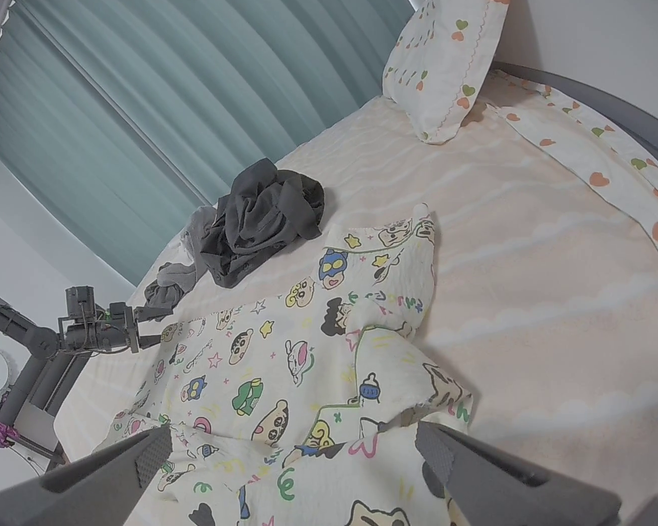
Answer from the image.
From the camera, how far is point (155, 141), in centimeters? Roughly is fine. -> I'd estimate 144 centimeters.
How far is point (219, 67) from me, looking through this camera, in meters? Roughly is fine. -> Estimated at 1.17 meters.
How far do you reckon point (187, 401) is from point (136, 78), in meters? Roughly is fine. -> They're about 1.85 meters apart.
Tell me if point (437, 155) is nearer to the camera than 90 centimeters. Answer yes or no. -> Yes
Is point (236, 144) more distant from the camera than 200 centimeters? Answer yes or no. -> No
